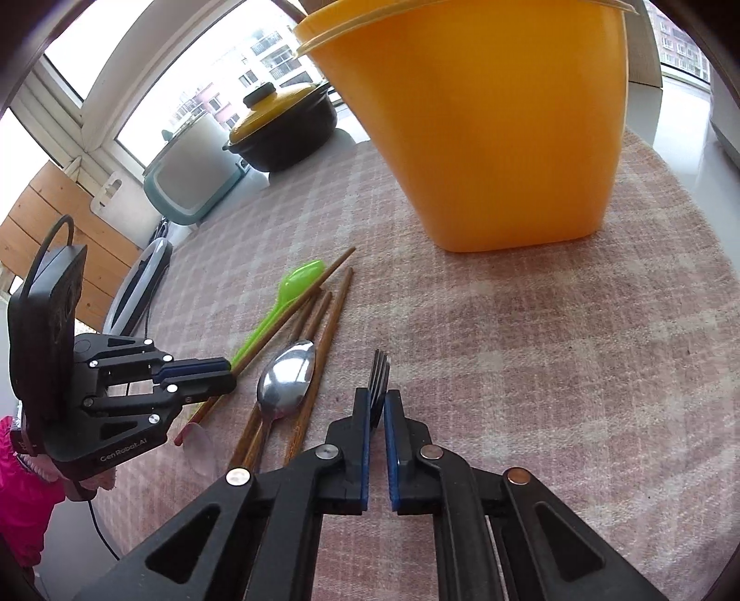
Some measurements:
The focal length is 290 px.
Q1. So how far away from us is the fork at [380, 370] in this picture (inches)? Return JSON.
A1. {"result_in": 5.3}

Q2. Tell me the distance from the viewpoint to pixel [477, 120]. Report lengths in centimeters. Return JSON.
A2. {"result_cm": 7.7}

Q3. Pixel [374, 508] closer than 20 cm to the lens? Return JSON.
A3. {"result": true}

